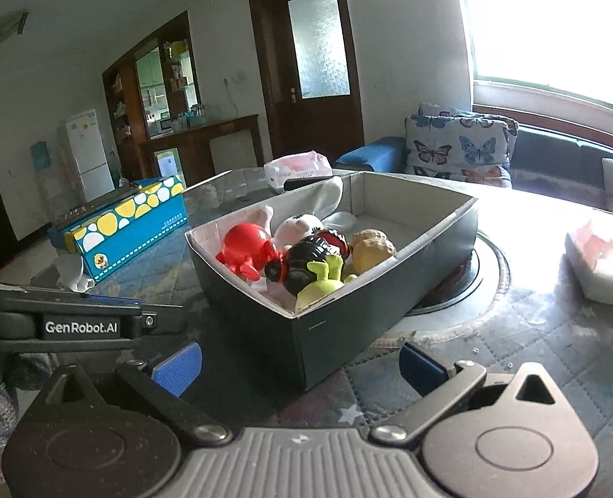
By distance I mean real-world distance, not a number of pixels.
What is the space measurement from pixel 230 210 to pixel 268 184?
0.152 metres

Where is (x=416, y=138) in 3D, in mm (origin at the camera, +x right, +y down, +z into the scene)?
(617, -623, 1572)

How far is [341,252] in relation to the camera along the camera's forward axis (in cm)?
28.3

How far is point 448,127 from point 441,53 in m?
0.604

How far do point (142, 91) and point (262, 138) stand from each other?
228.2 centimetres

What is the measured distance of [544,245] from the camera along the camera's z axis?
1.038 feet

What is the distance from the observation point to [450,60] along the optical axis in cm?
152.9

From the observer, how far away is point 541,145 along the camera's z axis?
132.3 cm

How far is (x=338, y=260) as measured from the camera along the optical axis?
0.252 metres

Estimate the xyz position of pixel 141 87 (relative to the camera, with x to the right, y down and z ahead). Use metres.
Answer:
(-2.185, -2.212, 3.285)

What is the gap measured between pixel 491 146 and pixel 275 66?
1858 millimetres

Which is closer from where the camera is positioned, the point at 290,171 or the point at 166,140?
the point at 290,171

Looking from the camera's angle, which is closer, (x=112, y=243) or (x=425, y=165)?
(x=112, y=243)

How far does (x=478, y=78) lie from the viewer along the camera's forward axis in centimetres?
197.7

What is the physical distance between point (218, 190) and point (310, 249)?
0.476 m

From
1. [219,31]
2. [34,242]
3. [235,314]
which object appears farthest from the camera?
[34,242]

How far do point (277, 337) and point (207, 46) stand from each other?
3.097 meters

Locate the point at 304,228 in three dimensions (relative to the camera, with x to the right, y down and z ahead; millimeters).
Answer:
(-2, -22, 327)

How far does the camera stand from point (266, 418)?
17.4cm

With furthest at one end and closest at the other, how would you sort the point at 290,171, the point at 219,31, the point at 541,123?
the point at 219,31, the point at 541,123, the point at 290,171

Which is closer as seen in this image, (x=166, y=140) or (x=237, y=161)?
(x=166, y=140)

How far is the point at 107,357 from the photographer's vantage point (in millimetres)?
238

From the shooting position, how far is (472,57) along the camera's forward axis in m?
1.927
